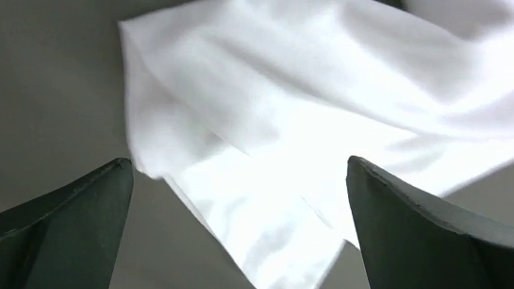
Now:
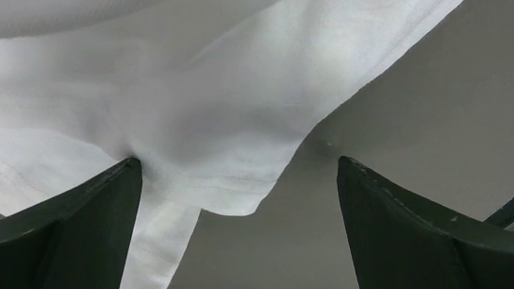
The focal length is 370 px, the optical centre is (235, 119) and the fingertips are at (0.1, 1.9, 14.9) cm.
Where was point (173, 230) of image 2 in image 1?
[316, 260]
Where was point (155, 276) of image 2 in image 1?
out of view
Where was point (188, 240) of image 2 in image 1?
[324, 268]
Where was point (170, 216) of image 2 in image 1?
[312, 249]
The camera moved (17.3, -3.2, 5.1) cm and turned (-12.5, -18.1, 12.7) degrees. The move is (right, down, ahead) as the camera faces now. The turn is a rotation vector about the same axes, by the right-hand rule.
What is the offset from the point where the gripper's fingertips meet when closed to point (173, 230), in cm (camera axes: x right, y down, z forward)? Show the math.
In image 1: (316, 260)
Lens distortion: small
Corrected for the turn = (316, 260) rotated by (12.5, 18.1, -12.7) degrees = (467, 150)
Disparity in x = 467 - 173 = 294 px
Pixels from centre = 467 - 235 = 232 px
Depth = (focal length × move right - pixels from centre × move ahead) / disparity = (370 × 17.3 - 232 × 5.1) / 294 = (6401 - 1183.2) / 294 = 5217.8 / 294 = 17.7 cm
Right of the camera = (x - centre x) × depth / focal length = (173 - 235) × 17.7 / 370 = -3.0 cm
Down from the camera = (y - centre y) × depth / focal length = (230 - 119) × 17.7 / 370 = 5.3 cm
Offset = (right, down, depth) - fingertips = (-3.0, 5.3, 17.7) - (0.1, 1.9, 14.9) = (-3.1, 3.4, 2.8) cm
Is that point where the fingertips would close? no
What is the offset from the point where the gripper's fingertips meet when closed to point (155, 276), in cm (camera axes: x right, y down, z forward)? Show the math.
In image 1: out of view, so can't triangulate
Estimated depth ≈ 18.1 cm
Right of the camera = (x - centre x) × depth / focal length = (155 - 235) × 18.1 / 370 = -3.9 cm
Down from the camera = (y - centre y) × depth / focal length = (276 - 119) × 18.1 / 370 = 7.7 cm
Offset = (right, down, depth) - fingertips = (-3.9, 7.7, 18.1) - (0.1, 1.9, 14.9) = (-4.0, 5.8, 3.2) cm
Is that point where the fingertips would close? no
